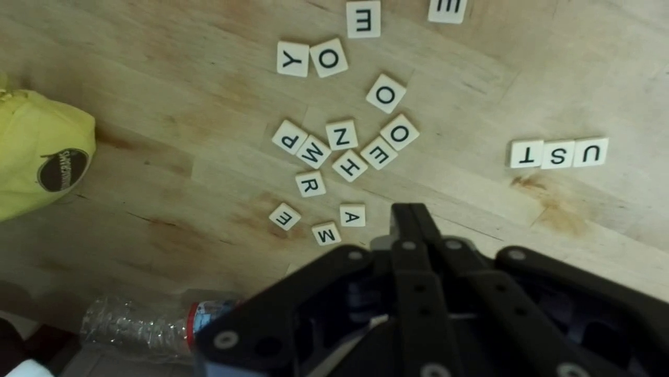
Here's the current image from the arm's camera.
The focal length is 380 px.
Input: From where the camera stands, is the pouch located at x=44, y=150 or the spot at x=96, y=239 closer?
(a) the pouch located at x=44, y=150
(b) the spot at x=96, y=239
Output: (a) the pouch located at x=44, y=150
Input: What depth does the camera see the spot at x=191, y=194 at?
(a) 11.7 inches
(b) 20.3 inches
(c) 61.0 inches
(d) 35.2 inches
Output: (a) 11.7 inches
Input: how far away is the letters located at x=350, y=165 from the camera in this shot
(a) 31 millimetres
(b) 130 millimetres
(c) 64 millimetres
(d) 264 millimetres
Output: (d) 264 millimetres
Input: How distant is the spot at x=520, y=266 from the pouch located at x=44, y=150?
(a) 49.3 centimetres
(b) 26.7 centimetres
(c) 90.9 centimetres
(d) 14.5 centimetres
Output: (b) 26.7 centimetres
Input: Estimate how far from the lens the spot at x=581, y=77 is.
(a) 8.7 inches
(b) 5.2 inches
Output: (a) 8.7 inches
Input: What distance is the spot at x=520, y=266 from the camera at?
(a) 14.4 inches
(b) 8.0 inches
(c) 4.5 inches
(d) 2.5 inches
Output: (c) 4.5 inches
